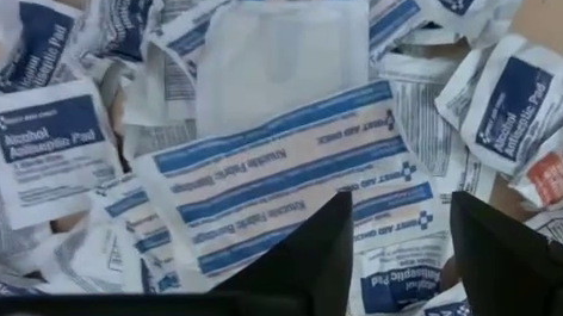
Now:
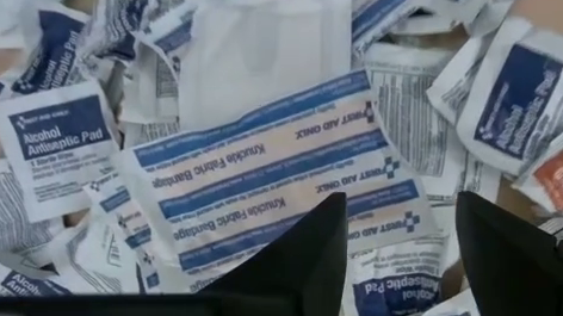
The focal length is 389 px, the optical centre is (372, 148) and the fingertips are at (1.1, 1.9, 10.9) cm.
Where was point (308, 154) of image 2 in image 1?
[329, 159]
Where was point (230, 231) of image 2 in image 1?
[250, 233]
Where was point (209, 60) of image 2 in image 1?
[227, 65]
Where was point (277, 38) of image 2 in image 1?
[297, 46]
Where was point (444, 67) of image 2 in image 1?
[450, 77]
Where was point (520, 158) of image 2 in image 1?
[514, 159]
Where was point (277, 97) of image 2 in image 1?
[300, 104]
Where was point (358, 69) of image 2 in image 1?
[378, 79]
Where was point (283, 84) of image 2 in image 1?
[304, 91]
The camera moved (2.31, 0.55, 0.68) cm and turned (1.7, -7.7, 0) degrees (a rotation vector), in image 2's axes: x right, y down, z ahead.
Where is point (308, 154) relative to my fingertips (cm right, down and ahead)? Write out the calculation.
Same point in image 1: (329, 159)
Lens distortion: small
With the camera's turn undone = (329, 159) rotated by (-1.7, 7.7, 0) degrees = (381, 170)
Disparity in x = 381 - 308 = 73 px
Pixels from centre = 381 - 372 = 9 px
Depth = (focal length · move right - pixels from centre · move ahead) / disparity = (389 · 2.31 - 9 · 0.68) / 73 = (898.59 - 6.12) / 73 = 892.47 / 73 = 12.2 cm
Right of the camera = (x - centre x) · depth / focal length = (308 - 372) · 12.2 / 389 = -2.0 cm
Down from the camera = (y - centre y) · depth / focal length = (154 - 148) · 12.2 / 389 = 0.2 cm
Offset = (right, down, depth) - fingertips = (-2.0, 0.2, 12.2) - (1.1, 1.9, 10.9) = (-3.1, -1.7, 1.3) cm
If I closed now, would that point be between the fingertips? no
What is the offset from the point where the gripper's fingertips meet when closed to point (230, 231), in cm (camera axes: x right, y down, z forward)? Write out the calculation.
Same point in image 1: (250, 233)
Lens distortion: small
With the camera's turn undone = (250, 233) rotated by (-1.7, 7.7, 0) degrees = (305, 242)
Disparity in x = 305 - 230 = 75 px
Pixels from centre = 305 - 372 = -67 px
Depth = (focal length · move right - pixels from centre · move ahead) / disparity = (389 · 2.31 - (-67) · 0.68) / 75 = (898.59 - (-45.56)) / 75 = 944.15 / 75 = 12.6 cm
Right of the camera = (x - centre x) · depth / focal length = (230 - 372) · 12.6 / 389 = -4.6 cm
Down from the camera = (y - centre y) · depth / focal length = (231 - 148) · 12.6 / 389 = 2.7 cm
Offset = (right, down, depth) - fingertips = (-4.6, 2.7, 12.6) - (1.1, 1.9, 10.9) = (-5.7, 0.8, 1.7) cm
If I closed now, would that point be between the fingertips? no
